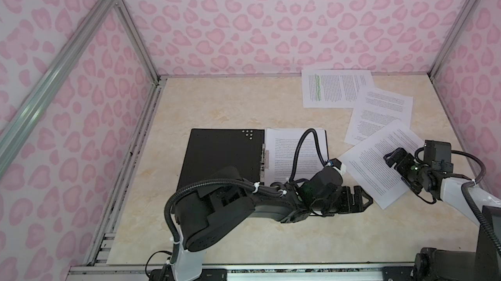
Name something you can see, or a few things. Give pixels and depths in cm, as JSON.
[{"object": "far right paper sheet", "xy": [377, 112], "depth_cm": 111.0}, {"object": "green highlighted paper sheet", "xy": [321, 89], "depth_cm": 119.0}]
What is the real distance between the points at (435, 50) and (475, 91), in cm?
24.1
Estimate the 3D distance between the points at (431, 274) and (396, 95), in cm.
67.9
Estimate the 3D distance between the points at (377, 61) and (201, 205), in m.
0.972
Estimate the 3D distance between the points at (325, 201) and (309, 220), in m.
0.160
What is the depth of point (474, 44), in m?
1.026
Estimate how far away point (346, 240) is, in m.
0.815
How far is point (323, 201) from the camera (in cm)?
72.6
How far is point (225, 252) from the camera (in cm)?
80.4
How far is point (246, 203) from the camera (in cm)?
48.9
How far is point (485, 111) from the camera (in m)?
0.985
